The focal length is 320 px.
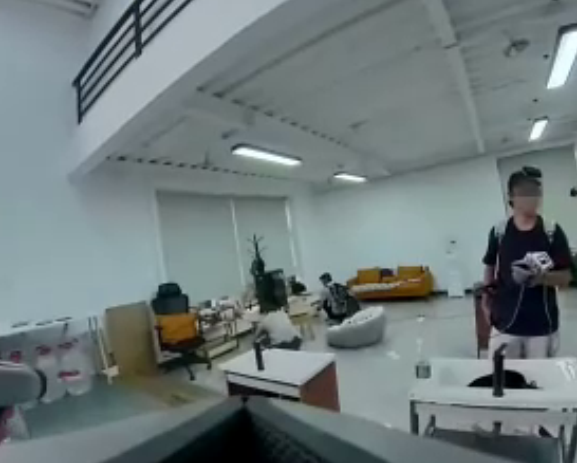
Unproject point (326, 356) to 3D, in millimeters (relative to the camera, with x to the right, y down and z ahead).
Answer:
(244, 765, 1884)

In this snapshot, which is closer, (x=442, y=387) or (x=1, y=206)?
(x=442, y=387)

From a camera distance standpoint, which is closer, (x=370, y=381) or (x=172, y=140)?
(x=370, y=381)

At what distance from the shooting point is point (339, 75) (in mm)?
2814

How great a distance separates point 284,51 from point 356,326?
3418mm

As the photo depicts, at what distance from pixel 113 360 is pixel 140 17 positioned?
12.626 ft

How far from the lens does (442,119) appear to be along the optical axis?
412.8 centimetres

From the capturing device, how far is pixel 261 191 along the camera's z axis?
6268 mm

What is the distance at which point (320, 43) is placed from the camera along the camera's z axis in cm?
229.1

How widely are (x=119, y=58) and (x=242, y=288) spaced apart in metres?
4.219

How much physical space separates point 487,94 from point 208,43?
3.320 metres

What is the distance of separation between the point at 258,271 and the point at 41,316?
11.712 feet

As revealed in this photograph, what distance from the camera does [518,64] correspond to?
2.723 m

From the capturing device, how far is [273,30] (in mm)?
1685

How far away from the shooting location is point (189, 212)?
5.017 m

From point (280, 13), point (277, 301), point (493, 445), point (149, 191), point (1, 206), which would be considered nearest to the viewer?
point (493, 445)

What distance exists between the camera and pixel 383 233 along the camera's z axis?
6.162 metres

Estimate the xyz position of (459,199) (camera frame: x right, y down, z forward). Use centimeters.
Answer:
(309.7, -58.3, 548.6)

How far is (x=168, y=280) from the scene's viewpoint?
448.2 cm

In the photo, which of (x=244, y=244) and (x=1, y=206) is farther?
(x=244, y=244)

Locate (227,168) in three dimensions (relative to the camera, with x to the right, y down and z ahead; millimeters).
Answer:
(-1048, -1107, 5385)

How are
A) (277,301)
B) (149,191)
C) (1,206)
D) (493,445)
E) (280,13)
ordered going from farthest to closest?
(277,301), (149,191), (1,206), (280,13), (493,445)

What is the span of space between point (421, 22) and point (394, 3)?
35.3cm
